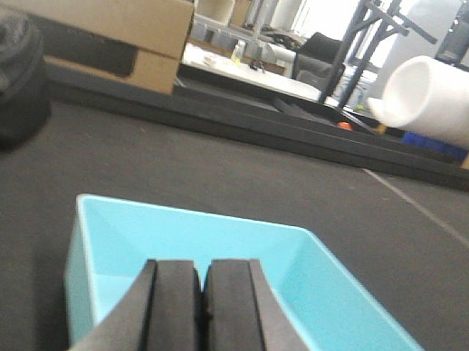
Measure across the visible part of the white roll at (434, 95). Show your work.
Actual size ≈ 29.8 cm
Endpoints: (423, 135), (443, 63)
Size in pixels = √((443 - 423)² + (135 - 63)²) = 75 px
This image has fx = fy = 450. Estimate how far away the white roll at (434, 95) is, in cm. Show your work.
Distance from the camera = focal length × actual size / size in pixels = 450 × 29.8 / 75 = 178.8 cm
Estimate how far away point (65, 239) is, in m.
0.59
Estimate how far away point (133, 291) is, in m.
0.10
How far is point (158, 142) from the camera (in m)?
1.04
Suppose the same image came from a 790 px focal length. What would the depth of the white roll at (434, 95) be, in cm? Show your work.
Distance from the camera = focal length × actual size / size in pixels = 790 × 29.8 / 75 = 313.9 cm
